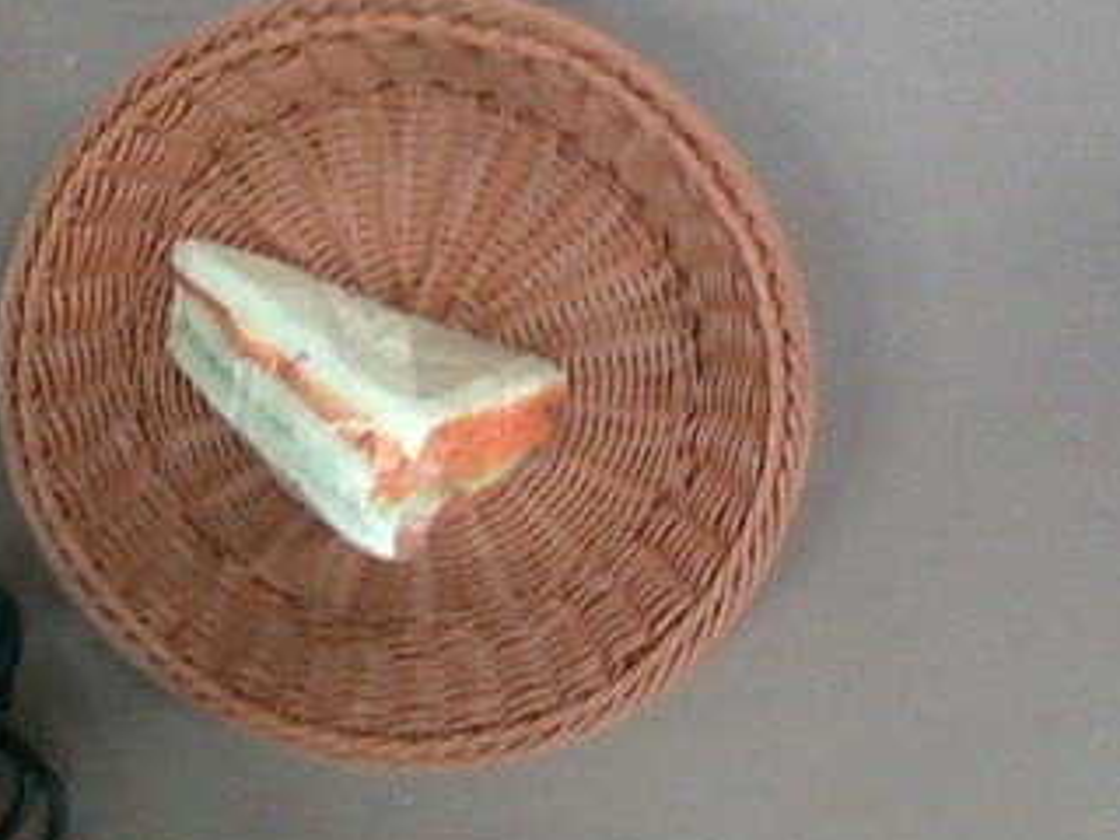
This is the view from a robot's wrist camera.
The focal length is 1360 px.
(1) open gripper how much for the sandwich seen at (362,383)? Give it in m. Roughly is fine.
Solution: Edge to edge, the sandwich seen at (362,383) spans 0.08m.
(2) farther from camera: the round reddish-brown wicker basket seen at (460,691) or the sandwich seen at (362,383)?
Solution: Of the round reddish-brown wicker basket seen at (460,691) and the sandwich seen at (362,383), the camera is farther from the round reddish-brown wicker basket.
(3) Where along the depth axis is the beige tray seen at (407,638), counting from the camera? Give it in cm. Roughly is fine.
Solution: The estimated depth of the beige tray seen at (407,638) from the camera is 54cm.
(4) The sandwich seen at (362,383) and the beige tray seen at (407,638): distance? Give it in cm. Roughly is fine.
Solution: The 3D distance between the sandwich seen at (362,383) and the beige tray seen at (407,638) comes to 13cm.
